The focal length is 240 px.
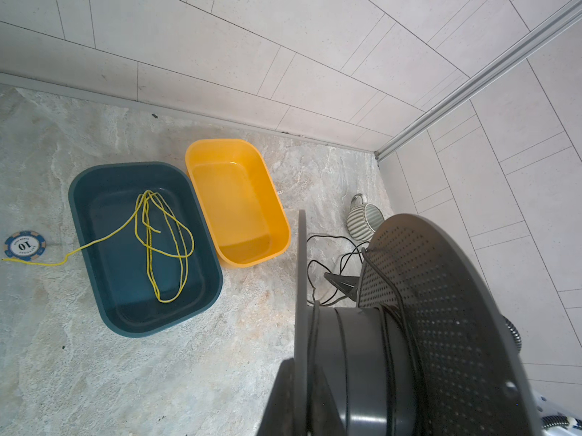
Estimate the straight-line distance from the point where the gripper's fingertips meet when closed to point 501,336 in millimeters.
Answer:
71

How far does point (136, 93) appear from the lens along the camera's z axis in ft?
1.686

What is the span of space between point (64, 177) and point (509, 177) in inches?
38.91

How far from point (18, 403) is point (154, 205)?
0.956 feet

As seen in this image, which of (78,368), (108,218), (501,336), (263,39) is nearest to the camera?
(501,336)

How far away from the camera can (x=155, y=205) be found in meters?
0.444

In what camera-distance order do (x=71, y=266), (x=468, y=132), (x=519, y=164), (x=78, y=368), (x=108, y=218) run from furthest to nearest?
(x=468, y=132)
(x=519, y=164)
(x=108, y=218)
(x=71, y=266)
(x=78, y=368)

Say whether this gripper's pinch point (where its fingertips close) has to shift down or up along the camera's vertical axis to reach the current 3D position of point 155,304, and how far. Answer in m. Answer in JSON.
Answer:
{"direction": "down", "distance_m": 0.075}

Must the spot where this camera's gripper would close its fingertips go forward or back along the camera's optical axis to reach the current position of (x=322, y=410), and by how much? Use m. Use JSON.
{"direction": "back", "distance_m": 0.029}

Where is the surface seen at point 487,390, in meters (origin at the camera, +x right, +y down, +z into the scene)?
(0.063, 0.051, 0.073)

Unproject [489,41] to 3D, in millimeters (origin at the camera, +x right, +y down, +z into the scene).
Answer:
(484, -399, 608)

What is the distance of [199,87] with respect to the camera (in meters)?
0.537

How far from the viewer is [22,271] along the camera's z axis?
33.1 cm

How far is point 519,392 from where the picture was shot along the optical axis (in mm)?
64

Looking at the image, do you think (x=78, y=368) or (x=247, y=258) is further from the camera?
(x=247, y=258)

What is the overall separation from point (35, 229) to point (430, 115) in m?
0.994

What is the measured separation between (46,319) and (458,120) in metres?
1.028

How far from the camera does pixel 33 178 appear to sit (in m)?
0.376

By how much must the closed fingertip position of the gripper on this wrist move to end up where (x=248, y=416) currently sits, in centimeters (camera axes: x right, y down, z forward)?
(-7.4, 26.5, 31.5)

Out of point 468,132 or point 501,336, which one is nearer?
point 501,336

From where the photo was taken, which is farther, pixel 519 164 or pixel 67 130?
pixel 519 164

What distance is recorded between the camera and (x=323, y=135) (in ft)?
2.608

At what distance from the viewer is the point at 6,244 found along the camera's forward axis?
332mm

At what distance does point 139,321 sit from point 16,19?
44.3 centimetres

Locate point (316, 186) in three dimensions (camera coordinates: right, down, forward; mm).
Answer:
(72, -80, 695)

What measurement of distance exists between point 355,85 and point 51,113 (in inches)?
24.45

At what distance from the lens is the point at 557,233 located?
58.2 cm
